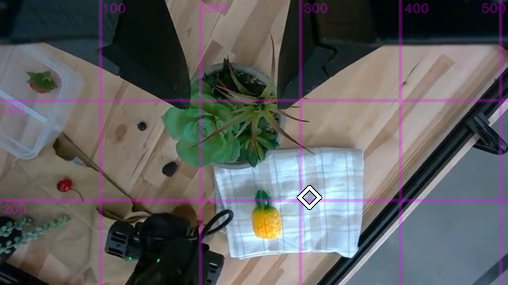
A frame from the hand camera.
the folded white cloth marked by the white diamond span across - 25.5 cm.
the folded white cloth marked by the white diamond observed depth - 44.0 cm.
